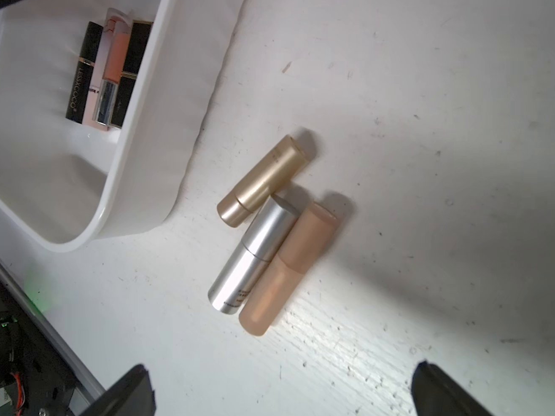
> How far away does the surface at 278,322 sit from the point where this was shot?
approx. 18.1 centimeters
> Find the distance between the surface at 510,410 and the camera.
approx. 13.0 centimeters
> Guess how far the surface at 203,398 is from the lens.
approx. 20.3 centimeters
